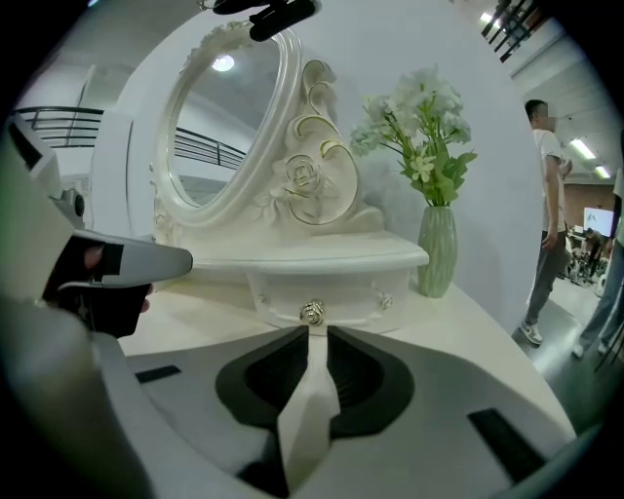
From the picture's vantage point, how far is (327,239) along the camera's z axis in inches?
7.54

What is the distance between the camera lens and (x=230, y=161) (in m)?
3.682

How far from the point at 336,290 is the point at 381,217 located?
148 mm

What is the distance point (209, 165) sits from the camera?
3138mm

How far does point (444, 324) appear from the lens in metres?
0.122

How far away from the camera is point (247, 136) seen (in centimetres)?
372.0

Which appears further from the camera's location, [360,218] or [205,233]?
[205,233]

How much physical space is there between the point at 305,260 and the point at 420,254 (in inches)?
3.34

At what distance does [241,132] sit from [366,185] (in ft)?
17.693

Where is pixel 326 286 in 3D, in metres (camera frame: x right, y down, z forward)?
(0.009, 0.029, 0.117)

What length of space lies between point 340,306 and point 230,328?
0.494 ft

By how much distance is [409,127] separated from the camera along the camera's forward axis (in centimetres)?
8.8

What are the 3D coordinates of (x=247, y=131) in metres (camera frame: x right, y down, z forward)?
(-2.116, -3.700, 3.589)

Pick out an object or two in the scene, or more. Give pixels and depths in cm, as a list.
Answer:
- raised shelf [322, 258]: 10.3 cm
- drawer [317, 293]: 12.1 cm

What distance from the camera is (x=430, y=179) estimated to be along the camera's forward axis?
121 mm

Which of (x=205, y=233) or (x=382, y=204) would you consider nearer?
(x=382, y=204)

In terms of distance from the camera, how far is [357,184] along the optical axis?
0.648 feet

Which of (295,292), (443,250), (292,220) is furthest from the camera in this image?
(292,220)
